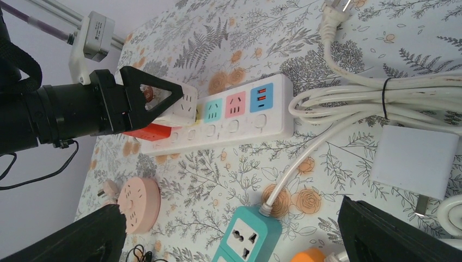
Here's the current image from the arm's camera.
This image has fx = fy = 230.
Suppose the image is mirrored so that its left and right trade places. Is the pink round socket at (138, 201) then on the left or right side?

right

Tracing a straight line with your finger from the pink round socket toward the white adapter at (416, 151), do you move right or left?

right

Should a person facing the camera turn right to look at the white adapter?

no

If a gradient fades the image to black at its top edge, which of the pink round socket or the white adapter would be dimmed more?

the white adapter

